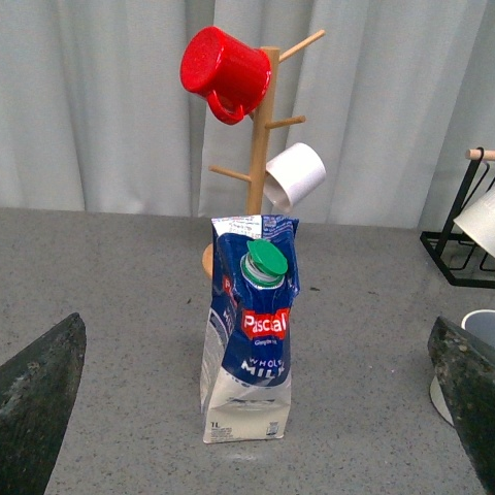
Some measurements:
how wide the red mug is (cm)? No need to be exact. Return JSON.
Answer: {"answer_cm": 9}
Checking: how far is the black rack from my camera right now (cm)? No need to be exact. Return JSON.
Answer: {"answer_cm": 63}
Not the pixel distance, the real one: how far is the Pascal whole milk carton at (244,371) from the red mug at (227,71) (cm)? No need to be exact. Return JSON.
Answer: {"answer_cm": 28}
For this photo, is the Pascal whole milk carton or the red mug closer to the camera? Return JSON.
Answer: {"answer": "Pascal whole milk carton"}
